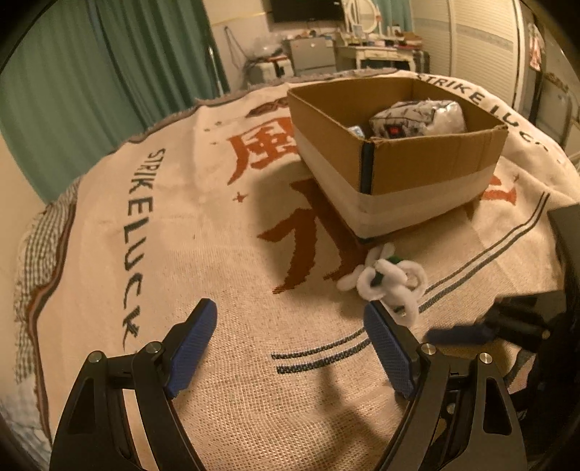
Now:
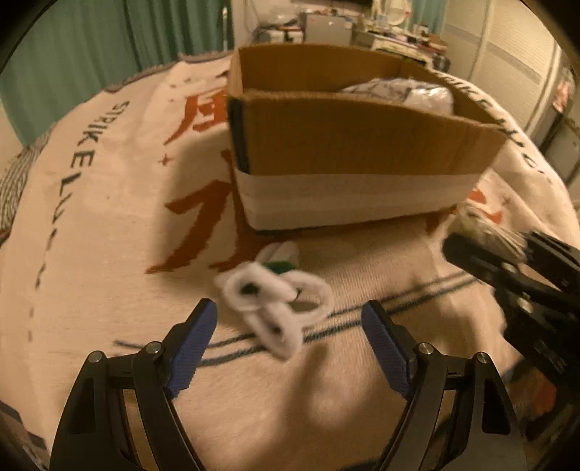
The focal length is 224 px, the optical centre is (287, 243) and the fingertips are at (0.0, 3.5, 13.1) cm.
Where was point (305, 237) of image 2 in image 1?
[392, 238]
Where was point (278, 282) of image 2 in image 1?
[399, 269]
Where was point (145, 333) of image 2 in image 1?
[297, 342]
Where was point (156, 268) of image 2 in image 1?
[279, 288]
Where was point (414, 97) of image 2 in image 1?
[439, 116]
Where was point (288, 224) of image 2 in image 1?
[389, 229]
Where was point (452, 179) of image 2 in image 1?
[479, 174]
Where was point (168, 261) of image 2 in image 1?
[285, 281]
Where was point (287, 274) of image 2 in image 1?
[400, 264]
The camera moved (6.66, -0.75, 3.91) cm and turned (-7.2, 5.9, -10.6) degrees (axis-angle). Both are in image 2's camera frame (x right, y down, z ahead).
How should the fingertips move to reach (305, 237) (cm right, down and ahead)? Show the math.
Same point in image 1: (392, 238)
Lens distortion: too large to triangulate
Depth by eye ~ 16.7 cm
Right of the camera = (x - centre x) * depth / focal length = (305 - 287) * 16.7 / 224 = 1.3 cm
Down from the camera = (y - centre y) * depth / focal length = (237 - 243) * 16.7 / 224 = -0.4 cm
From the fingertips = (right, down, depth) - fingertips = (1.3, -0.4, 16.7) - (0.0, 3.5, 13.1) = (1.3, -3.9, 3.6) cm
Would closing now pinch that exact spot? no
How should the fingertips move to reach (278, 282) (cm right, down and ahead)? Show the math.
Same point in image 1: (399, 269)
Lens distortion: too large to triangulate
Depth by eye ~ 11.9 cm
Right of the camera = (x - centre x) * depth / focal length = (278 - 287) * 11.9 / 224 = -0.5 cm
Down from the camera = (y - centre y) * depth / focal length = (282 - 243) * 11.9 / 224 = 2.1 cm
From the fingertips = (right, down, depth) - fingertips = (-0.5, 2.1, 11.9) - (0.0, 3.5, 13.1) = (-0.5, -1.4, -1.2) cm
Would closing now pinch that exact spot? maybe
